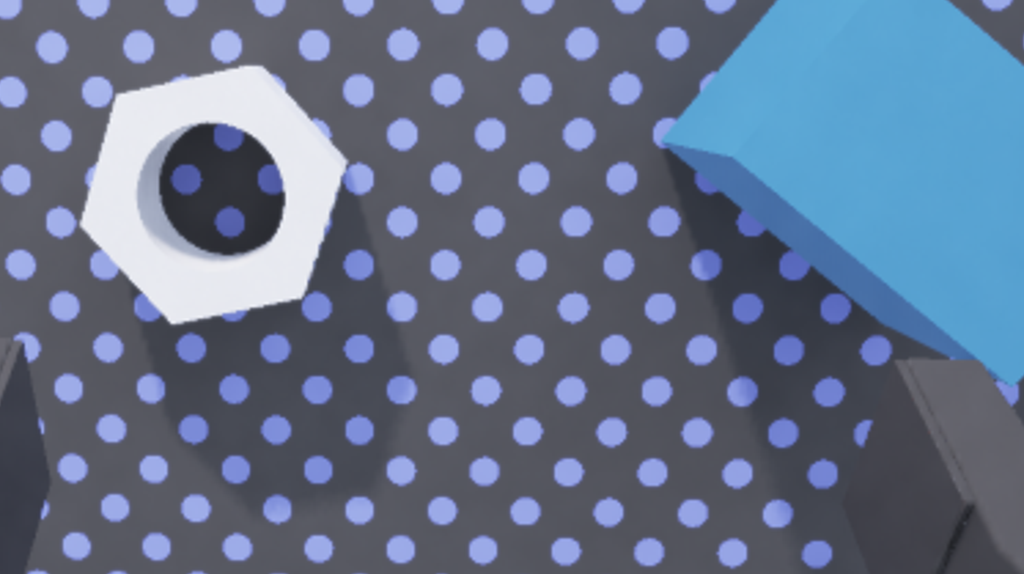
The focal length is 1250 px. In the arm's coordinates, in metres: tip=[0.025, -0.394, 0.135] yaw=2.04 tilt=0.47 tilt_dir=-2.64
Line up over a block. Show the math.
Block: pixel (921, 168)
Going straight down, the gripper lands at: (429, 307)
Gap right in the picture ≈ 0.065 m
Gap up in the picture ≈ 0.030 m
Picture right, in the arm's axes = (cos(yaw), sin(yaw)) = (cos(2.04), sin(2.04)) = (-0.452, 0.892)
Picture up, in the arm's axes = (-sin(yaw), cos(yaw)) = (-0.892, -0.452)
Move = gap right × picture right + gap up × picture up = 0.065 × (-0.452, 0.892) + 0.030 × (-0.892, -0.452) = (-0.056, 0.044) m
New position = tip + move = (0.025, -0.394) + (-0.056, 0.044) = (-0.031, -0.350) m
Length of the move = √((-0.056)² + 0.044²) = 0.071 m
Lined up already (within 0.02 m)? 0.071 ≥ 0.02, so no
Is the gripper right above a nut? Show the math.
Nut: pixel (144, 218)
Going straight down, the gripper lands at: (429, 307)
Gap right in the picture ≈ -0.049 m
Gap up in the picture ≈ 0.017 m
Picture right, in the arm's axes = (cos(yaw), sin(yaw)) = (cos(2.04), sin(2.04)) = (-0.452, 0.892)
Picture up, in the arm's axes = (-sin(yaw), cos(yaw)) = (-0.892, -0.452)
Move = gap right × picture right + gap up × picture up = -0.049 × (-0.452, 0.892) + 0.017 × (-0.892, -0.452) = (0.007, -0.051) m
New position = tip + move = (0.025, -0.394) + (0.007, -0.051) = (0.032, -0.445) m
Length of the move = √(0.007² + (-0.051)²) = 0.051 m
Lined up (within 0.02 m)? 0.051 ≥ 0.02, so no
